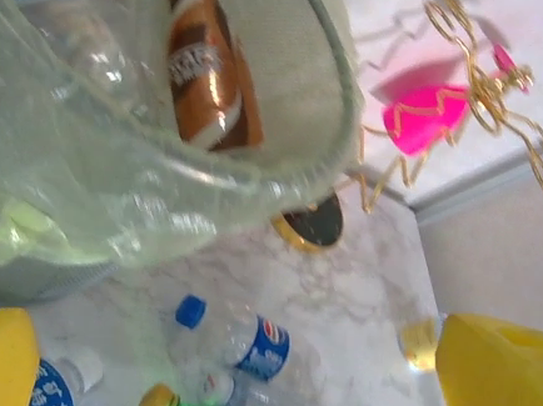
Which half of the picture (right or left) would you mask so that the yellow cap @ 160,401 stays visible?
right
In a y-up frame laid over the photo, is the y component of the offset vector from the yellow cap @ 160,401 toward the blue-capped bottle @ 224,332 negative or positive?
positive
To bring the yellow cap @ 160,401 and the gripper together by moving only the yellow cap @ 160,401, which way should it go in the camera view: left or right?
right
